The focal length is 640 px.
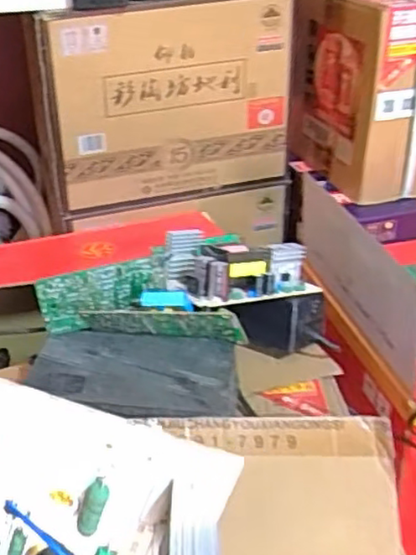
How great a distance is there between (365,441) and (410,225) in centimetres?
48.8

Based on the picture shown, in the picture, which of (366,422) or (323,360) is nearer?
(366,422)

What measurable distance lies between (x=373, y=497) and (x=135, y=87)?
0.616 metres

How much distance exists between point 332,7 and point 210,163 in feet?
0.967

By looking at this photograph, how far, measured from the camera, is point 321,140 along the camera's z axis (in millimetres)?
1042

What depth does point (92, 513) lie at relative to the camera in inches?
6.00

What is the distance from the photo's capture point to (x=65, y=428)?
149 millimetres

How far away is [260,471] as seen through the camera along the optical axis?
22.18 inches

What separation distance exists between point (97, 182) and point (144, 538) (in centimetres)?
85.1

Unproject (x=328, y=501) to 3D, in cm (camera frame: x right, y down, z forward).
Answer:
(9.2, 17.4, 56.1)

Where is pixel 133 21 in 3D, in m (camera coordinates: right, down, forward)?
(-0.103, -0.363, 0.858)

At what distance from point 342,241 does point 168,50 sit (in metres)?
0.363

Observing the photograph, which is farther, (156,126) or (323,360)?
(156,126)

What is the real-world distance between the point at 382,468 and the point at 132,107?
0.597m

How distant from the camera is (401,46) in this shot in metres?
0.837

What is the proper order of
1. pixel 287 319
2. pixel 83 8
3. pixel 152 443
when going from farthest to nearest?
pixel 83 8
pixel 287 319
pixel 152 443

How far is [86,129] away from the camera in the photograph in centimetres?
92.0

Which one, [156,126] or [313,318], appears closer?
[313,318]

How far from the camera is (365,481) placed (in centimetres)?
56.1

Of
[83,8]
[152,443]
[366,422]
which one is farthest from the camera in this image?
[83,8]

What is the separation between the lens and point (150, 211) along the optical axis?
3.416 ft

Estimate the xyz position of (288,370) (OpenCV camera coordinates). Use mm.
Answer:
(83, 94, 718)

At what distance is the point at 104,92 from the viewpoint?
2.953ft
